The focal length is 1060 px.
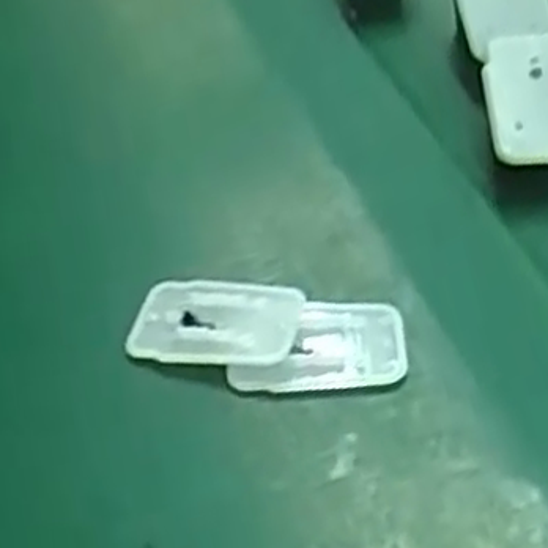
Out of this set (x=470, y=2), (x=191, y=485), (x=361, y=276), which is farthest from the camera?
(x=470, y=2)

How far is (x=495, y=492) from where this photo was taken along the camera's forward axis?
375 mm

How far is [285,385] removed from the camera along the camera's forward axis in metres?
0.41

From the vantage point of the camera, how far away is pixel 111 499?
0.38m

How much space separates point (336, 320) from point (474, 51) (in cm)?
15.9

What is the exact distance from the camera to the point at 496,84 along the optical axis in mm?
491

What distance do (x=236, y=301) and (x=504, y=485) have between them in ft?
0.43

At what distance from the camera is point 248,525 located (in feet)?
1.22

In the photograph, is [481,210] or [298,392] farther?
[481,210]

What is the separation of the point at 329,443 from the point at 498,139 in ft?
0.53

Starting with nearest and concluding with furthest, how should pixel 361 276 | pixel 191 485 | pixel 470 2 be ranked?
1. pixel 191 485
2. pixel 361 276
3. pixel 470 2

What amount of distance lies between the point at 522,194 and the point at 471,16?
101 mm

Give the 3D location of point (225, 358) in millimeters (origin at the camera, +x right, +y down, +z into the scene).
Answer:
(-19, 34, 421)

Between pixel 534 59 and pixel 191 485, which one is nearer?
pixel 191 485

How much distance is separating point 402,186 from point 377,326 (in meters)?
0.08

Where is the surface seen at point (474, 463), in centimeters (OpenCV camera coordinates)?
(7.2, 6.8, 38.5)

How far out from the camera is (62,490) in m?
0.38

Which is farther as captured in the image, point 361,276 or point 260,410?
point 361,276

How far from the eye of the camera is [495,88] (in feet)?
1.60

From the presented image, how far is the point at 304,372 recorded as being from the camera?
417 mm

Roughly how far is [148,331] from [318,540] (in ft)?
0.40

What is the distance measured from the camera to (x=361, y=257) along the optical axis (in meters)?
0.46

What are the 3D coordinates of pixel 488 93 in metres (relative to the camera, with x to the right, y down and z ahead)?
(0.095, -0.079, 0.490)
